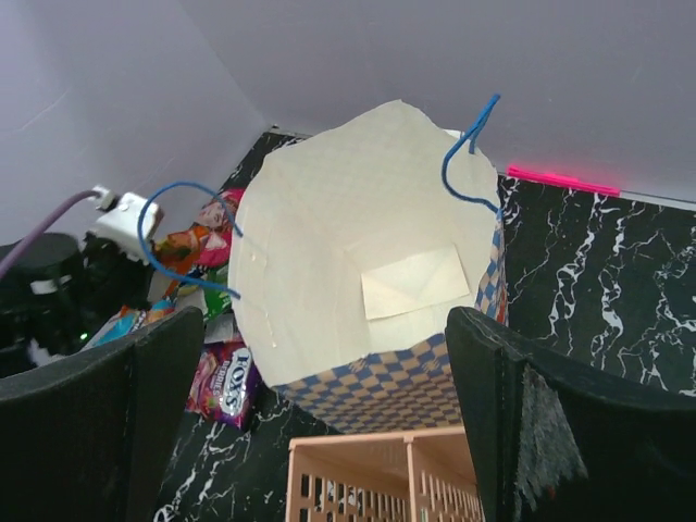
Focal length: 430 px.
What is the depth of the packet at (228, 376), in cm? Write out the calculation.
True span ≈ 11.4 cm
Opposite edges: (215, 420), (238, 343)
Span in the image = √((238 - 215)² + (420 - 343)²) = 80 px
Depth = focal length · true span / span in the image = 430 · 11.4 / 80 = 61.3 cm
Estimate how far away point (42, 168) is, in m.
0.706
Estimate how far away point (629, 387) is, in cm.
7.4
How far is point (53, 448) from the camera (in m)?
0.067
